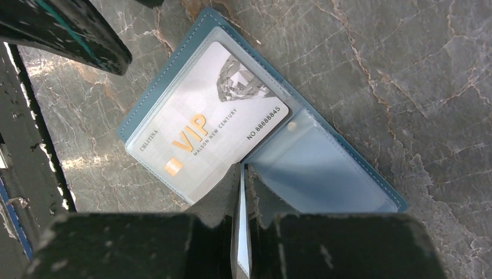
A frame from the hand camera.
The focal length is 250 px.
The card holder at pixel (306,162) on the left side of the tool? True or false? False.
